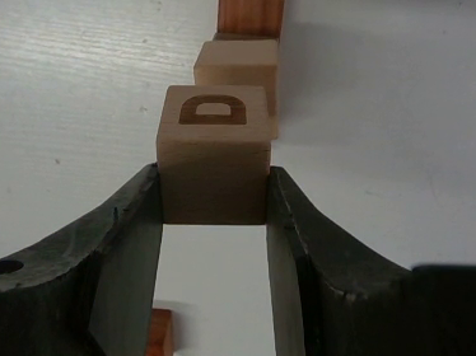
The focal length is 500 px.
For my lab report, what is the width of the wooden cube at (213,151)?
1) 12 millimeters
2) 30 millimeters
3) 47 millimeters
4) 19 millimeters
Answer:
2) 30 millimeters
